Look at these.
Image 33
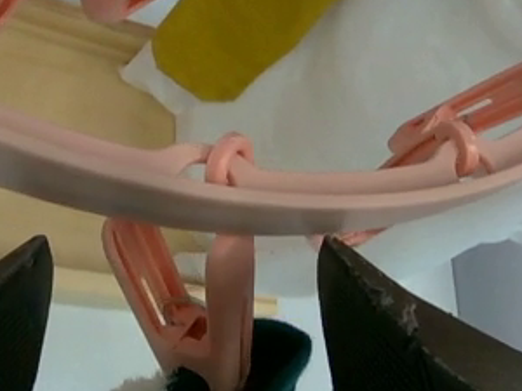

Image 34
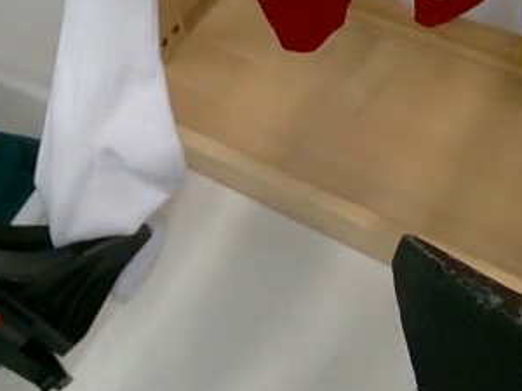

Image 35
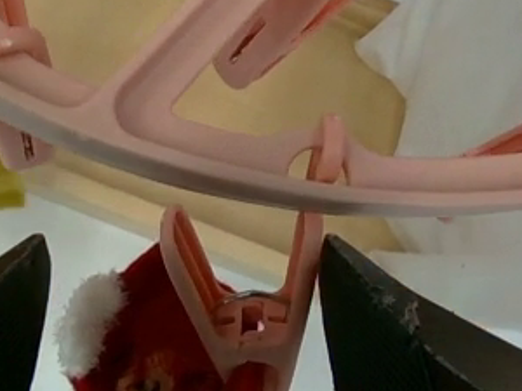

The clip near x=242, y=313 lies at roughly 144 mm from the camera.
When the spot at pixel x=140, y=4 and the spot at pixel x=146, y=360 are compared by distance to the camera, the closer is the spot at pixel x=146, y=360.
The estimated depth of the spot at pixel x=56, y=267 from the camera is 484 mm.
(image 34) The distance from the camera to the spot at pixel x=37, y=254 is 345 mm.
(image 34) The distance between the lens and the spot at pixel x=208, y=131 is 679 mm.
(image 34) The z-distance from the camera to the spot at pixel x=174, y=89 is 711 mm.
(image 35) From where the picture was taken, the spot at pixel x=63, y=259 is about 486 mm away.
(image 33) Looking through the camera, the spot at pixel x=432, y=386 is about 82 mm away.
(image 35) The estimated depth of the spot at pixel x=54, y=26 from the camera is 511 mm.
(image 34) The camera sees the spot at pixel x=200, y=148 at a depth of 613 mm.
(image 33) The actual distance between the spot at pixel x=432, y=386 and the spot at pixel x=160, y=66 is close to 470 mm.
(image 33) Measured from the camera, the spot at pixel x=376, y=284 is 116 mm away.
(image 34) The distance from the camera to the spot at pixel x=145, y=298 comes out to 606 mm.
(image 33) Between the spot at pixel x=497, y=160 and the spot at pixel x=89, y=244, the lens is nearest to the spot at pixel x=497, y=160.
